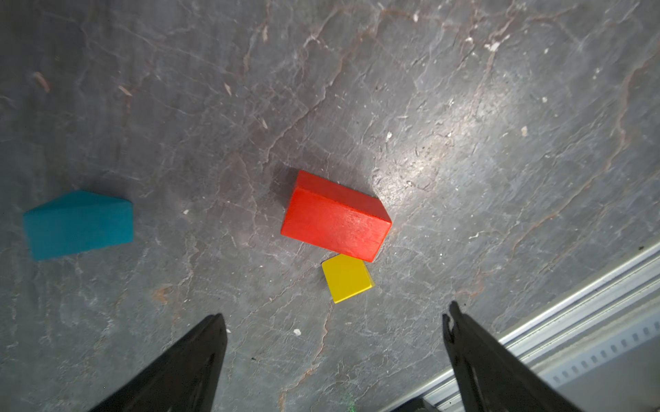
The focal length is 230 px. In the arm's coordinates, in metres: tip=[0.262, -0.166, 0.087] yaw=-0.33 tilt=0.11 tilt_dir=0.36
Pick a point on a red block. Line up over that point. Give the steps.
Red block: at (335, 217)
Where the gripper would land: (323, 231)
Error right in the image ~ 0.005 m
Error up in the image ~ 0.024 m
Image right, in the arm's axes = (cos(yaw), sin(yaw)) = (cos(-0.33), sin(-0.33)) = (0.946, -0.324)
Image up, in the arm's axes = (-sin(yaw), cos(yaw)) = (0.324, 0.946)
Move = error right * image right + error up * image up = 0.005 * (0.946, -0.324) + 0.024 * (0.324, 0.946) = (0.013, 0.021) m
Target = tip + move = (0.262, -0.166) + (0.013, 0.021) = (0.275, -0.145) m
Length of the move = sqrt(0.013**2 + 0.021**2) = 0.025 m
Lined up before the move (within 0.02 m)? 0.025 >= 0.02, so no
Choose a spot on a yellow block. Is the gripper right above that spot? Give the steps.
Yellow block: at (347, 277)
Where the gripper would land: (323, 231)
Error right in the image ~ 0.016 m
Error up in the image ~ -0.031 m
Image right, in the arm's axes = (cos(yaw), sin(yaw)) = (cos(-0.33), sin(-0.33)) = (0.946, -0.324)
Image up, in the arm's axes = (-sin(yaw), cos(yaw)) = (0.324, 0.946)
Move = error right * image right + error up * image up = 0.016 * (0.946, -0.324) + (-0.031) * (0.324, 0.946) = (0.005, -0.035) m
Target = tip + move = (0.262, -0.166) + (0.005, -0.035) = (0.267, -0.201) m
Length of the move = sqrt(0.005**2 + (-0.035)**2) = 0.035 m
Lined up (within 0.02 m)? 0.035 >= 0.02, so no
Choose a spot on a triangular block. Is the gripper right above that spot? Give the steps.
Triangular block: at (78, 222)
Where the gripper would land: (323, 231)
Error right in the image ~ -0.141 m
Error up in the image ~ 0.022 m
Image right, in the arm's axes = (cos(yaw), sin(yaw)) = (cos(-0.33), sin(-0.33)) = (0.946, -0.324)
Image up, in the arm's axes = (-sin(yaw), cos(yaw)) = (0.324, 0.946)
Move = error right * image right + error up * image up = -0.141 * (0.946, -0.324) + 0.022 * (0.324, 0.946) = (-0.126, 0.066) m
Target = tip + move = (0.262, -0.166) + (-0.126, 0.066) = (0.136, -0.100) m
Length of the move = sqrt((-0.126)**2 + 0.066**2) = 0.142 m
Lined up (within 0.02 m)? 0.142 >= 0.02, so no
